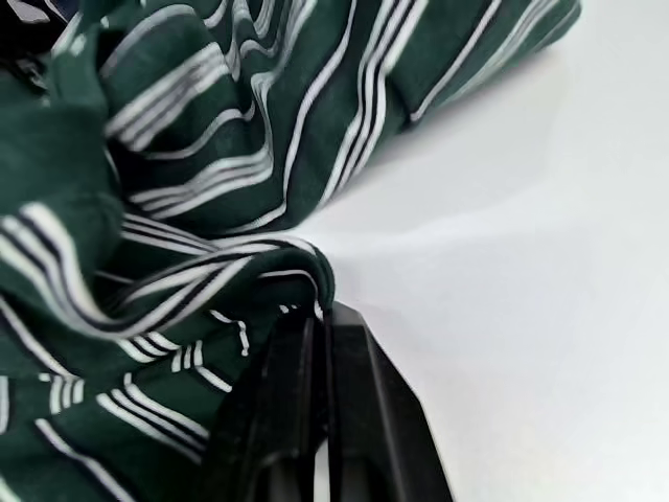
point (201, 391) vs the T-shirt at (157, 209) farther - the T-shirt at (157, 209)
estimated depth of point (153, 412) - 0.09 m
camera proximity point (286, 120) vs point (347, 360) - point (347, 360)
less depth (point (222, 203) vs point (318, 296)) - point (318, 296)
